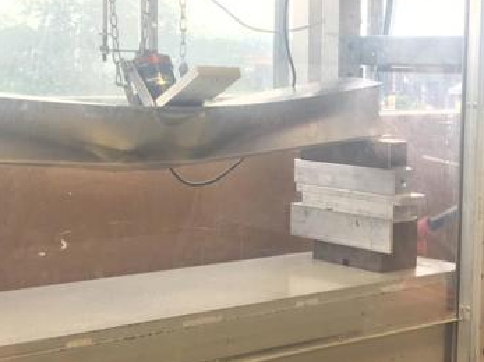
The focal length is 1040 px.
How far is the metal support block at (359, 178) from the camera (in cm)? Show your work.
Edges: (294, 172), (409, 181)
Real span ≈ 16.0 cm
Span in the image = √((409 − 294)² + (181 − 172)²) = 115 px
Depth = focal length × real span ÷ span in the image = 1040 × 16.0 ÷ 115 = 144.7 cm
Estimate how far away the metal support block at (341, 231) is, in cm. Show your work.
Edges: (290, 218), (393, 239)
Real span ≈ 14.7 cm
Span in the image = √((393 − 290)² + (239 − 218)²) = 105 px
Depth = focal length × real span ÷ span in the image = 1040 × 14.7 ÷ 105 = 145.6 cm
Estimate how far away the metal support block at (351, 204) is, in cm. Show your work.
Edges: (299, 198), (423, 207)
Real span ≈ 17.1 cm
Span in the image = √((423 − 299)² + (207 − 198)²) = 124 px
Depth = focal length × real span ÷ span in the image = 1040 × 17.1 ÷ 124 = 143.4 cm
